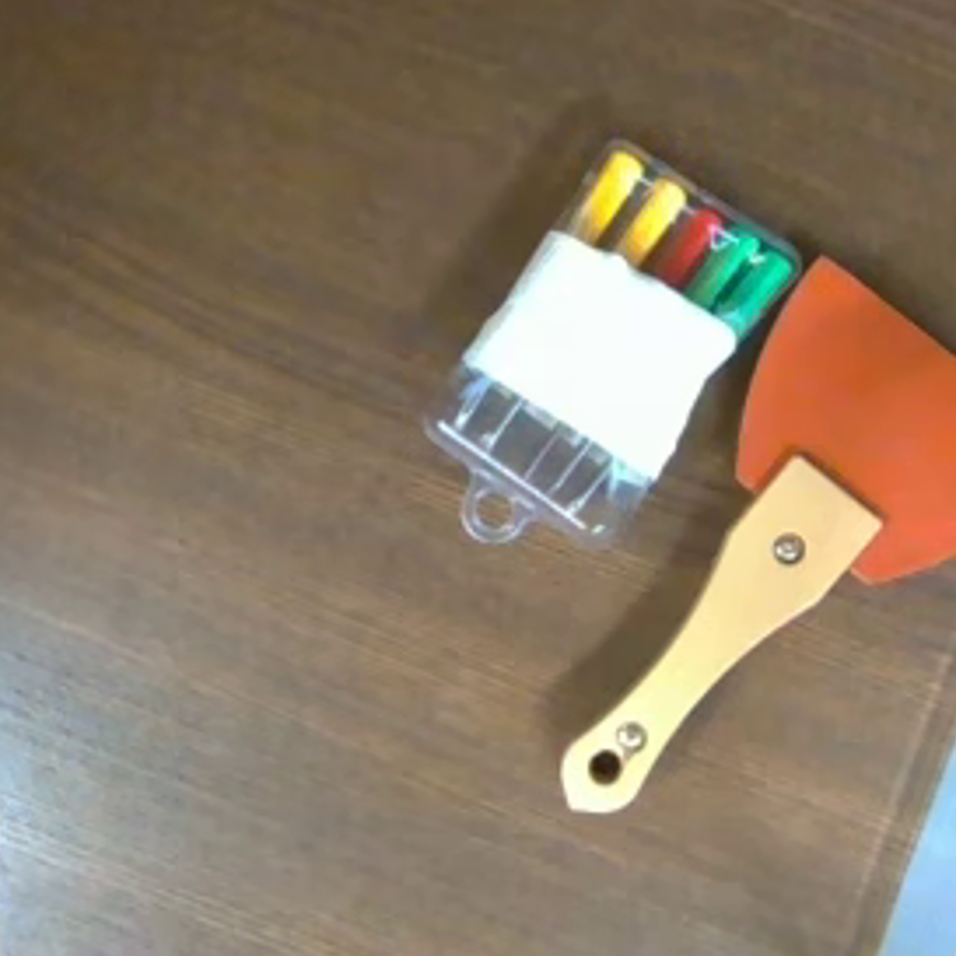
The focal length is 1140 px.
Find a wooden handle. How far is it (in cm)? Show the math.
Position in the image: (807, 527)
Opposite edges: (569, 804), (838, 491)
Size in the image = √((838 - 569)² + (804 - 491)²) = 413 px
Real size ≈ 12.8 cm
Depth = focal length × real size / size in the image = 1140 × 12.8 / 413 = 35.3 cm
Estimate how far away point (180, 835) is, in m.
0.383
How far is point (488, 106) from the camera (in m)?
0.378
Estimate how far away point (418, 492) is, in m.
0.377
